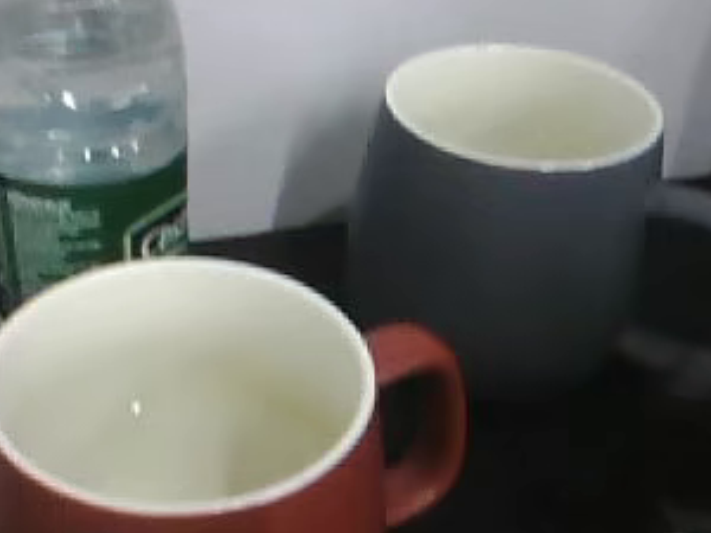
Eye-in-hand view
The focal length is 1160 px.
In camera coordinates, point (465,325) has a depth of 320 millimeters.
In camera coordinates, point (603,164) has a depth of 302 millimeters.
In camera coordinates, point (709,8) has a depth of 426 millimeters.
